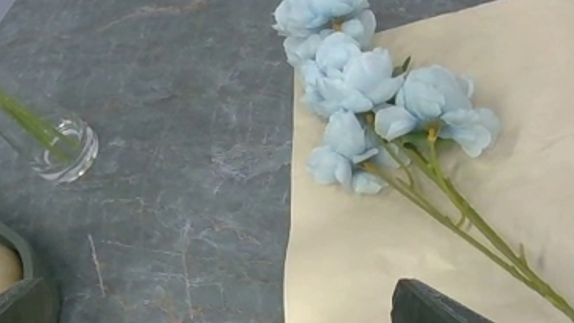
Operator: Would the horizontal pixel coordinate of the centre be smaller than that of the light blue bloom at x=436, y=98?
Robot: Yes
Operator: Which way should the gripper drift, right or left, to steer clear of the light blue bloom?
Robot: Left
